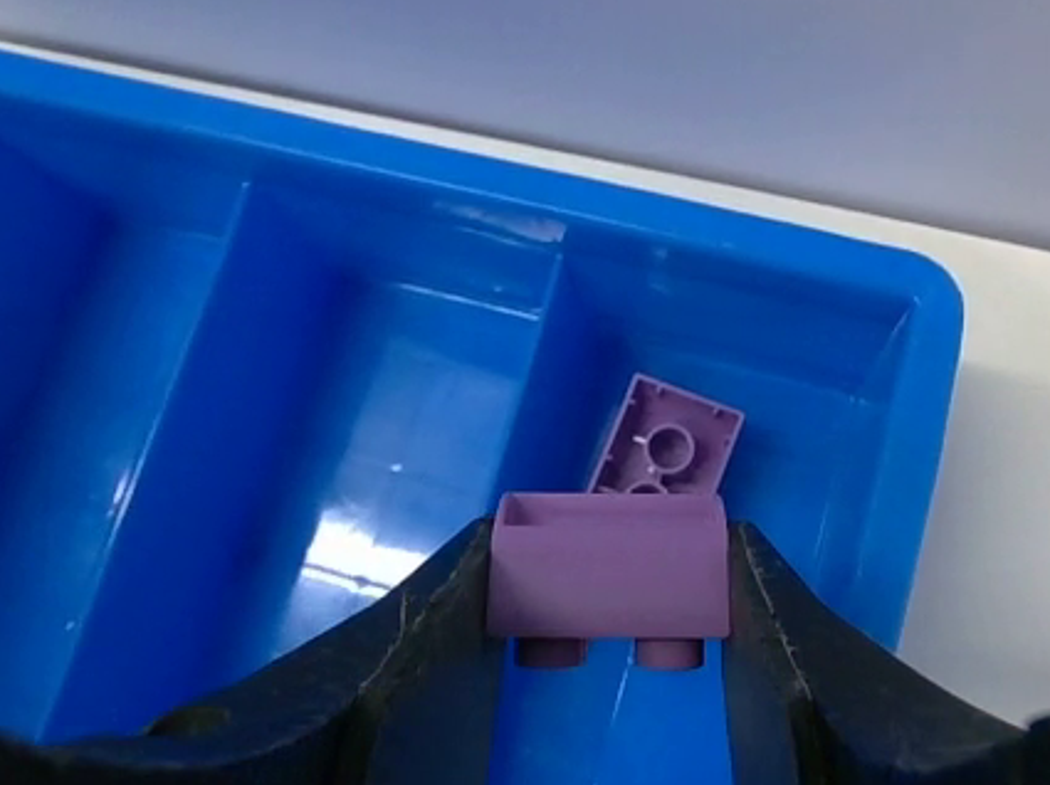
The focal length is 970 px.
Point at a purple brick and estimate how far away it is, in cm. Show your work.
Location: (668, 448)
Endpoints: (612, 431), (723, 472)
Size in pixels = √((723 − 612)² + (472 − 431)²) = 118 px
Real size ≈ 3.1 cm
Distance = focal length × real size ÷ size in pixels = 970 × 3.1 ÷ 118 = 25.5 cm
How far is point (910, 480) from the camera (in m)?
0.19
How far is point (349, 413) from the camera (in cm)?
28.8
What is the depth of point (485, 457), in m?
0.28
